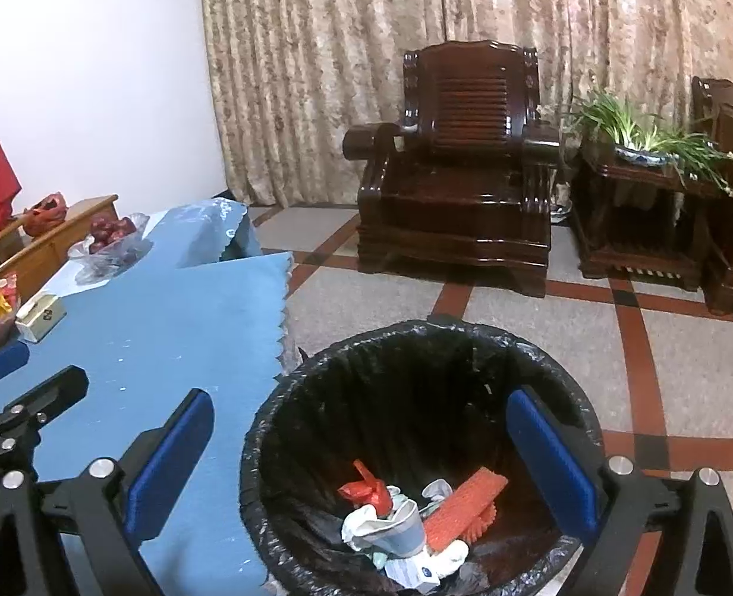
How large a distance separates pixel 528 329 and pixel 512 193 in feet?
1.76

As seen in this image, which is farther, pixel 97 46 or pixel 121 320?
pixel 97 46

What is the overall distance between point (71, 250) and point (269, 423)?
2.813ft

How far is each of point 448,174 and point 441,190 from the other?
0.24 m

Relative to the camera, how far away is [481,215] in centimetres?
127.7

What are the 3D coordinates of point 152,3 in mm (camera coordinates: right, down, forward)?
(-1450, -1987, 1536)

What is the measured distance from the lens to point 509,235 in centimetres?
127.5

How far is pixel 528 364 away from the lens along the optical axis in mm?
373

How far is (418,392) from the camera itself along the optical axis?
455 millimetres

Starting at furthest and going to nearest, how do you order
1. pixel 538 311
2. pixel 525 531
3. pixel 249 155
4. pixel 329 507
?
pixel 249 155 → pixel 538 311 → pixel 329 507 → pixel 525 531

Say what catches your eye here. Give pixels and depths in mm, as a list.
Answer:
- bin [418,334]: 430 mm
- blue-clothed table [169,332]: 543 mm
- red wrapper [365,489]: 441 mm
- white paper cup [395,524]: 355 mm

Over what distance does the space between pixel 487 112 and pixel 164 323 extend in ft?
5.54

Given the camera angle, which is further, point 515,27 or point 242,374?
point 515,27

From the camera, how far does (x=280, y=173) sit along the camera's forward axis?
2.47 meters

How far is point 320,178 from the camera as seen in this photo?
240.8 cm

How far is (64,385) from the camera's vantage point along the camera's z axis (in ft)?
0.42

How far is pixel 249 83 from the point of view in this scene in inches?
85.44

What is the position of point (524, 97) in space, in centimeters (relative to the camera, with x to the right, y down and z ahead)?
(76.8, -96.0, 145.3)
